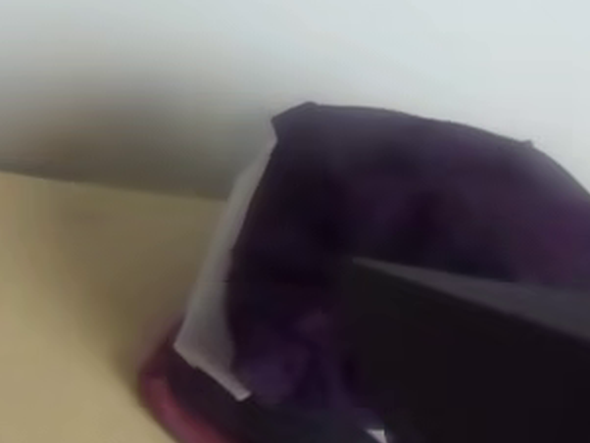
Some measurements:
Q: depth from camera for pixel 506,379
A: The z-distance from the camera to pixel 506,379 is 7.2 centimetres.
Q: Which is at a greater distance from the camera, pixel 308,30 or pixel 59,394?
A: Of pixel 308,30 and pixel 59,394, the one with the larger depth is pixel 308,30.
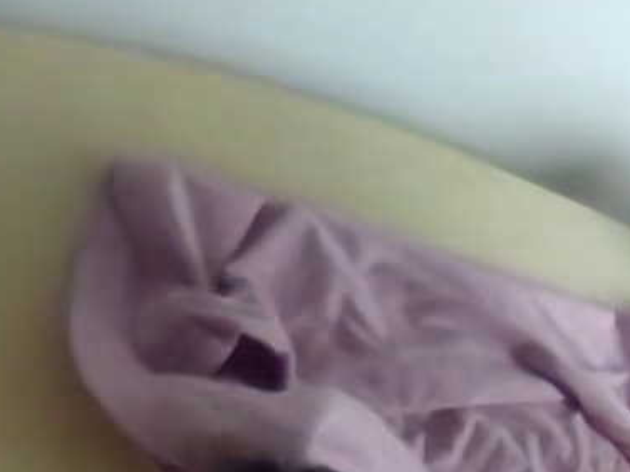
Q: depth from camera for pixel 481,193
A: The z-distance from the camera to pixel 481,193 is 48.1 centimetres.
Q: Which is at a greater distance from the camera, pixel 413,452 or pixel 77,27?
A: Of pixel 413,452 and pixel 77,27, the one with the larger depth is pixel 77,27.
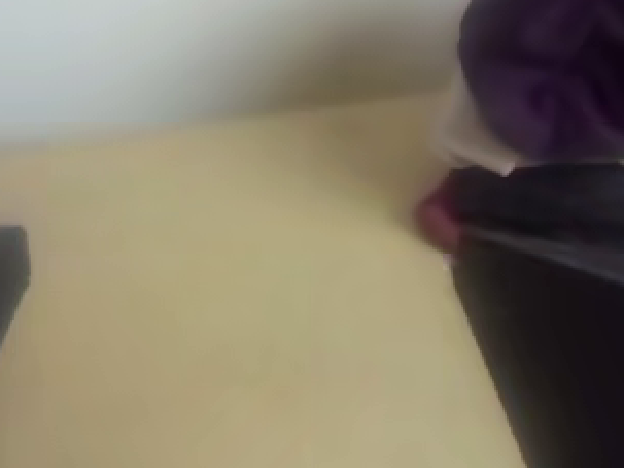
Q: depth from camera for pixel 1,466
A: The z-distance from the camera to pixel 1,466 is 28.7 centimetres.
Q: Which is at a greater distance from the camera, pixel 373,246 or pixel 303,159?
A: Of pixel 373,246 and pixel 303,159, the one with the larger depth is pixel 303,159.
